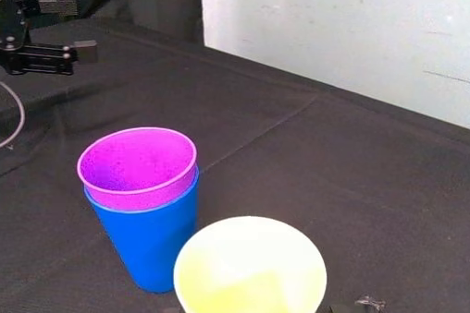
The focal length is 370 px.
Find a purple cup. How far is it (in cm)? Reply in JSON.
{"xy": [137, 168], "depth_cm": 23.1}
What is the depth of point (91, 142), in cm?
38.9
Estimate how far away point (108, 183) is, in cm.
21.7
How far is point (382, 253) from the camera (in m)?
0.267
